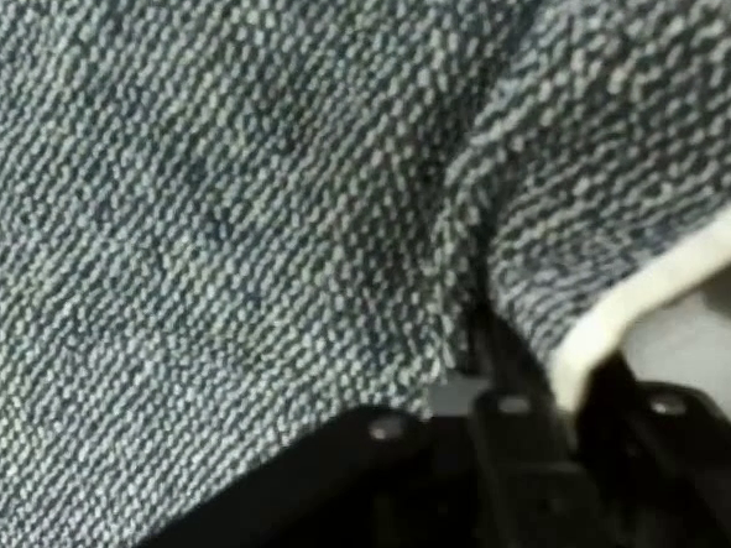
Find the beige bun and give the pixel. no beige bun visible
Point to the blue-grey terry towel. (x=82, y=186)
